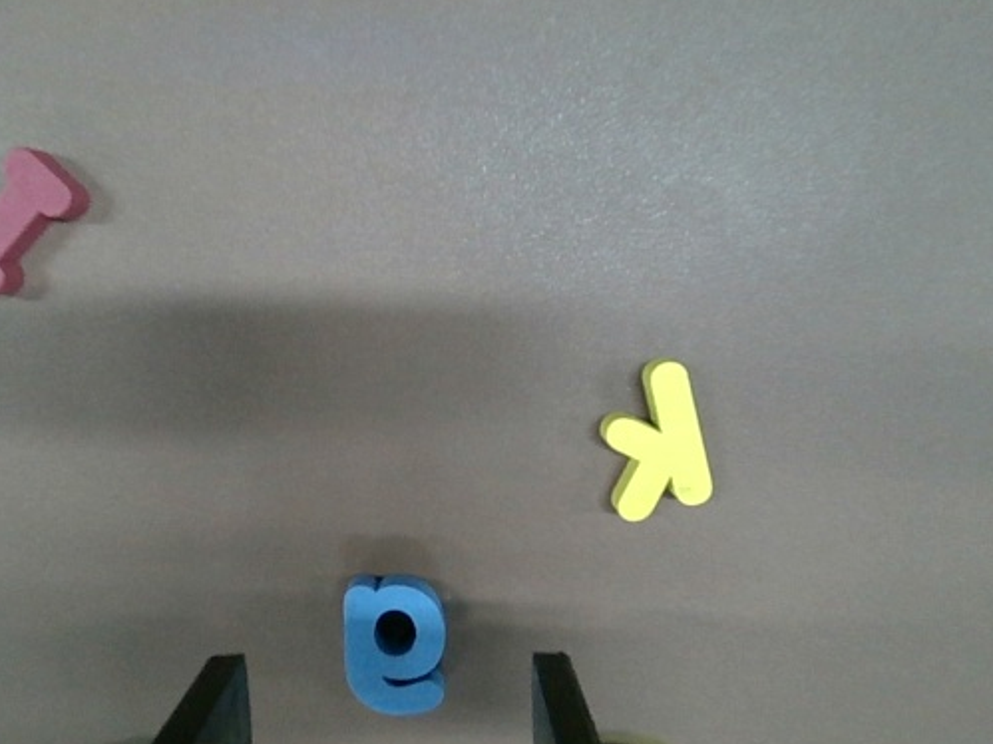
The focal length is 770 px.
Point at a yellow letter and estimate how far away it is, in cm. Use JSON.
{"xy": [659, 444], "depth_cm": 16.7}
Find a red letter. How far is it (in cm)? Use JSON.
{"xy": [8, 221], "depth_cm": 16.2}
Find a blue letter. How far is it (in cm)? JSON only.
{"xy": [395, 643], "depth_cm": 18.5}
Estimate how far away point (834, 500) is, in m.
0.178
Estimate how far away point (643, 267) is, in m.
0.170
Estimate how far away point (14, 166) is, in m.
0.160
